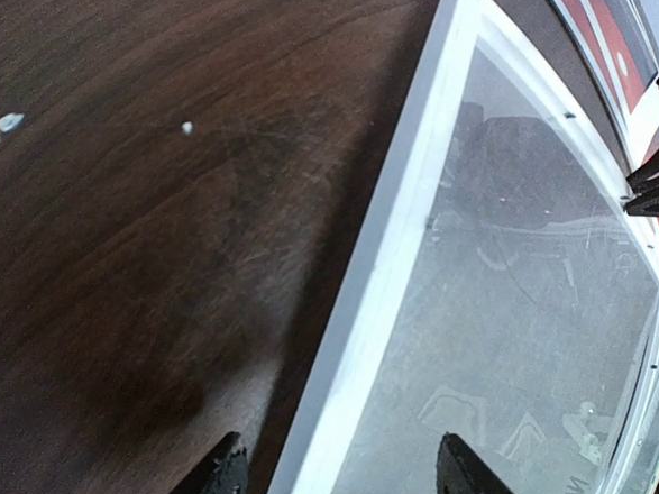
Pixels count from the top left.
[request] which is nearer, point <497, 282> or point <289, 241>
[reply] Point <289, 241>.
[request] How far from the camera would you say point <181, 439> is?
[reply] Approx. 10.1 cm.
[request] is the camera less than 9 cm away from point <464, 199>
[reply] No.
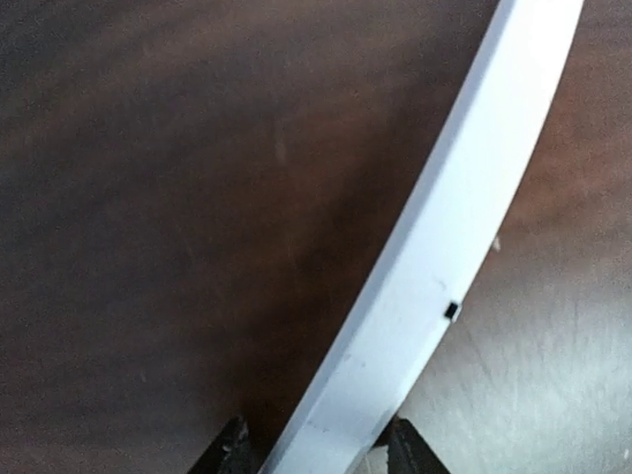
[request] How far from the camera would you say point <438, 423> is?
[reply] Approx. 9.5 cm.
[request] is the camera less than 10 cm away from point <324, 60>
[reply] Yes.
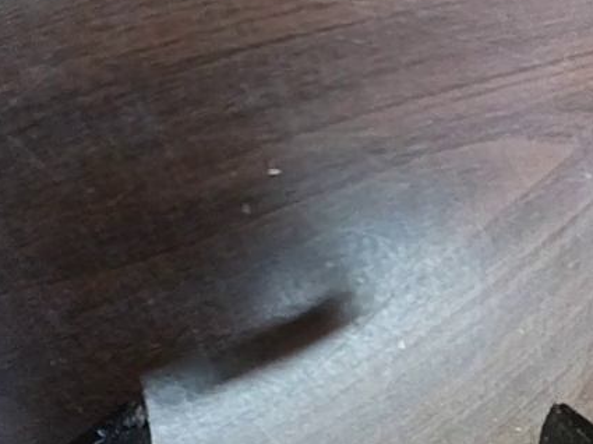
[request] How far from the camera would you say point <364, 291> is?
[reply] Approx. 11.9 cm.
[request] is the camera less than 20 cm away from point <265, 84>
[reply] Yes.
